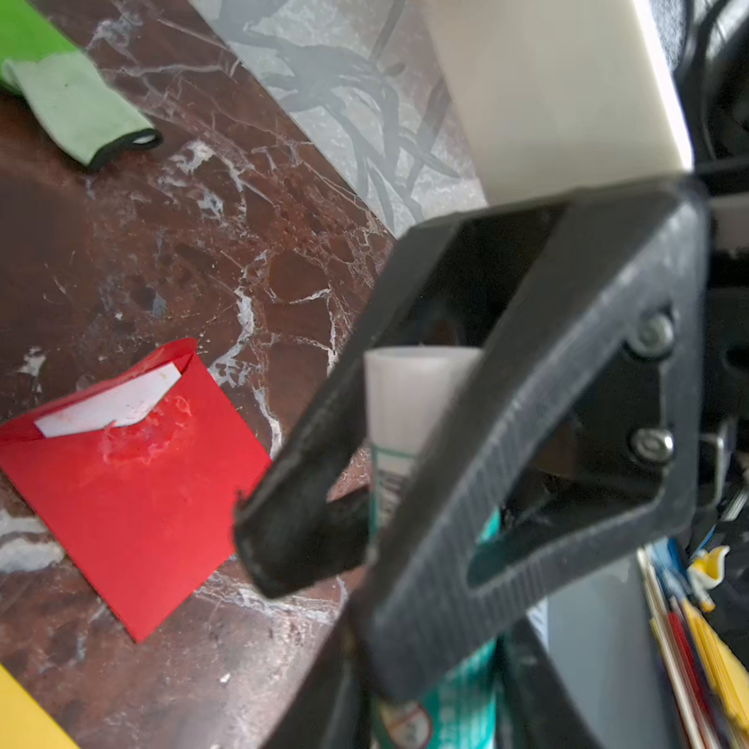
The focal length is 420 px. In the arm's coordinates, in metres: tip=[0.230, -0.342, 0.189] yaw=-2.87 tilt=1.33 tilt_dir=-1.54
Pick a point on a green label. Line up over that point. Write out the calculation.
Green label: at (472, 697)
Going straight down, the gripper lands at: (434, 610)
Offset right in the image ≈ -0.007 m (as if seen from straight overhead; perspective puts the point's pixel right of the landing spot)
Offset up in the image ≈ -0.017 m
Image right, in the arm's axes = (cos(yaw), sin(yaw)) = (cos(-2.87), sin(-2.87)) = (-0.963, -0.268)
Image up, in the arm's axes = (-sin(yaw), cos(yaw)) = (0.268, -0.963)
Move = offset right × image right + offset up × image up = -0.007 × (-0.963, -0.268) + (-0.017) × (0.268, -0.963) = (0.002, 0.018) m
Target = tip + move = (0.230, -0.342) + (0.002, 0.018) = (0.232, -0.324) m
Distance to move = √(0.002² + 0.018²) = 0.018 m
Lined up already (within 0.02 m)? 0.018 < 0.02, so yes
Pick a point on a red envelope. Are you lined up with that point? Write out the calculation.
Red envelope: at (129, 494)
Going straight down, the gripper lands at: (434, 610)
Offset right in the image ≈ -0.047 m
Offset up in the image ≈ 0.078 m
Image right, in the arm's axes = (cos(yaw), sin(yaw)) = (cos(-2.87), sin(-2.87)) = (-0.963, -0.268)
Image up, in the arm's axes = (-sin(yaw), cos(yaw)) = (0.268, -0.963)
Move = offset right × image right + offset up × image up = -0.047 × (-0.963, -0.268) + 0.078 × (0.268, -0.963) = (0.066, -0.063) m
Target = tip + move = (0.230, -0.342) + (0.066, -0.063) = (0.296, -0.405) m
Distance to move = √(0.066² + (-0.063)²) = 0.091 m
Lined up (within 0.02 m)? 0.091 ≥ 0.02, so no
